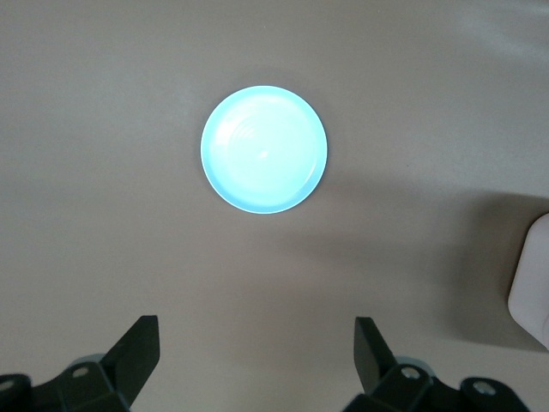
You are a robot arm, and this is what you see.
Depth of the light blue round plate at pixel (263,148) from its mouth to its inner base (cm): 1.0 cm
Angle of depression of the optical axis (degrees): 80°
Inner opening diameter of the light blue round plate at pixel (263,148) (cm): 17.3 cm
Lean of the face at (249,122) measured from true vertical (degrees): 89°
